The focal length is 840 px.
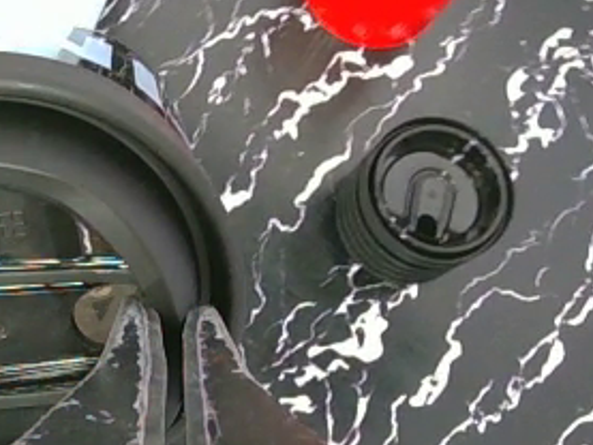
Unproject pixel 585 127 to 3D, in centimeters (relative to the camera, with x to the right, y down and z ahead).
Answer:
(20.7, -6.9, 63.8)

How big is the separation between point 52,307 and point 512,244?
489 millimetres

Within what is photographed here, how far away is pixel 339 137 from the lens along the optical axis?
58.6 cm

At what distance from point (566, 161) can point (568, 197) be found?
27 millimetres

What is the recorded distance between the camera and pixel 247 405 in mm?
96

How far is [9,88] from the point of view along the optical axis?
133mm

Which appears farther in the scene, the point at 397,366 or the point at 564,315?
the point at 564,315

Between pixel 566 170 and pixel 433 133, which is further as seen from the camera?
pixel 566 170

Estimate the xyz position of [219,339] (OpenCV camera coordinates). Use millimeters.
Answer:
(-11, 17, 122)

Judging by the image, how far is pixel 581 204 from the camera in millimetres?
623

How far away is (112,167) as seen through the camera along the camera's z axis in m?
0.140

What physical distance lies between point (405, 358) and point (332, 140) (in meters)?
0.154

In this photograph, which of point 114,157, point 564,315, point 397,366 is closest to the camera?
point 114,157

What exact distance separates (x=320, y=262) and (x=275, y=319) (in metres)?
0.050

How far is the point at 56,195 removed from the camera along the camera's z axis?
0.133m

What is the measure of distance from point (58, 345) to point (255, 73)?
443mm

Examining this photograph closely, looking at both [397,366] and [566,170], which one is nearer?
[397,366]

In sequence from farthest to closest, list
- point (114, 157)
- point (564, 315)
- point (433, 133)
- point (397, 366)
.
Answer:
point (564, 315), point (397, 366), point (433, 133), point (114, 157)

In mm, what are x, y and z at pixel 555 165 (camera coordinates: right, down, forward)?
(182, -41, 625)

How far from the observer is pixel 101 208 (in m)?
0.134

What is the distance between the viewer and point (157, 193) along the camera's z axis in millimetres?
147

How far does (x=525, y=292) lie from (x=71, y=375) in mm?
480

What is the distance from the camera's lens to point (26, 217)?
0.143 meters
